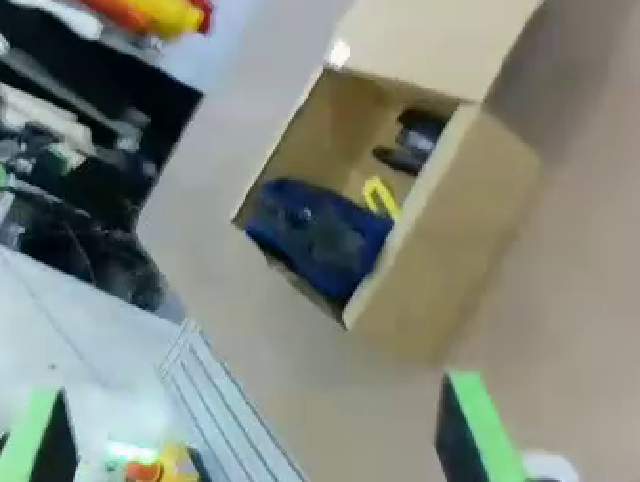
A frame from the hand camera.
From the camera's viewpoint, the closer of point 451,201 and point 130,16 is point 451,201.
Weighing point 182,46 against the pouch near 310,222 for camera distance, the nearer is the pouch near 310,222.
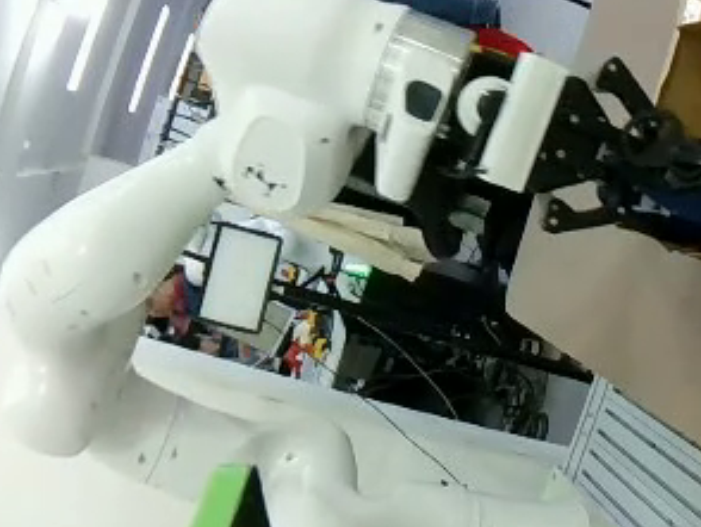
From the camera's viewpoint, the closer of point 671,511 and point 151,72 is point 671,511.
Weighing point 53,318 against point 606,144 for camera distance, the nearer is point 606,144.
